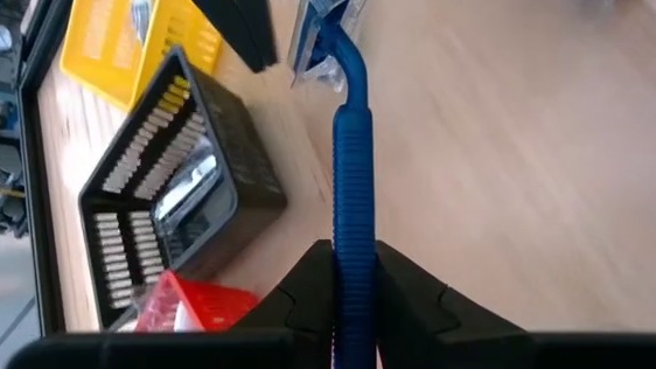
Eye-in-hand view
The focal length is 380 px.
Going straight from the surface at (416, 357) to the surface at (313, 188) covers 14.5 centimeters.
The distance between the camera and the surface at (313, 188) comes out to 20.7 centimeters.
The camera sees the surface at (650, 246) at a depth of 12.1 centimeters.
From the viewpoint of this photo, the surface at (360, 236) is 9.2 centimeters away.
Looking at the surface at (601, 78) and the surface at (416, 357), what sits nearer the lens is the surface at (416, 357).
From the viewpoint of this photo, the surface at (616, 306) is 12.4 centimeters away.
The range from the camera to the surface at (412, 270) is 8.5 centimeters.
